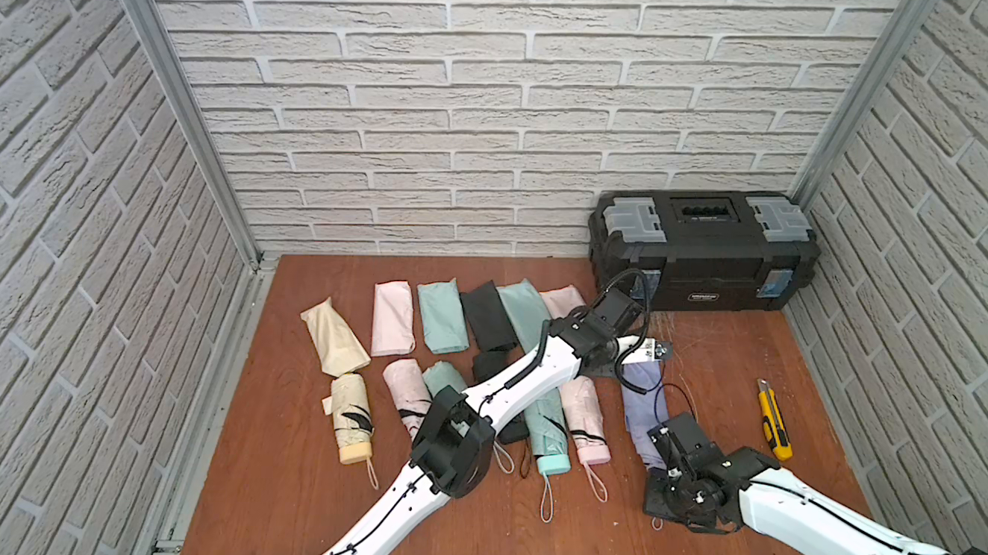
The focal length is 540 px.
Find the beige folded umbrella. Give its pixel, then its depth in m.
(347, 405), 0.947 m
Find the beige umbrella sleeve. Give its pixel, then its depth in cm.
(338, 349), 104.0 cm
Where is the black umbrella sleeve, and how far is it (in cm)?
(489, 323), 109.8 cm
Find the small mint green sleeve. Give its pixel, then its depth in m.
(530, 313), 1.121 m
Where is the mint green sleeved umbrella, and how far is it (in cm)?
(441, 312), 111.7 cm
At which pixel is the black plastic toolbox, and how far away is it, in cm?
(732, 250), 102.0 cm
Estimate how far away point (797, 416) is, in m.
0.987
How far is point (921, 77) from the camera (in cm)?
83.9
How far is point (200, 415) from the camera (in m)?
1.029
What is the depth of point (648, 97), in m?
0.983
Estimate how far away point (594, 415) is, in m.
0.952
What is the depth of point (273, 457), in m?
0.932
